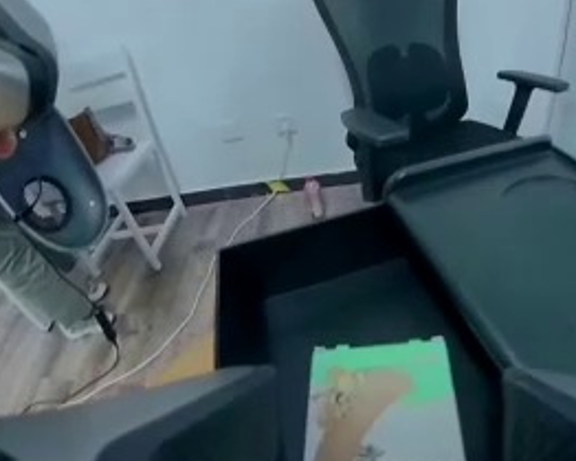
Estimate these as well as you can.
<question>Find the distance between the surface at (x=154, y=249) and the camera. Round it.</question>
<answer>Around 142 cm</answer>
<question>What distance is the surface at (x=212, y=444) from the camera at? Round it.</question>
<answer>Around 7 cm</answer>
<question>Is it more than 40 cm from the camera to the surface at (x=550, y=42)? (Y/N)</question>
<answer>Y</answer>
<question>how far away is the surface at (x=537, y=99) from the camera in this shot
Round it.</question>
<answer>Around 105 cm</answer>
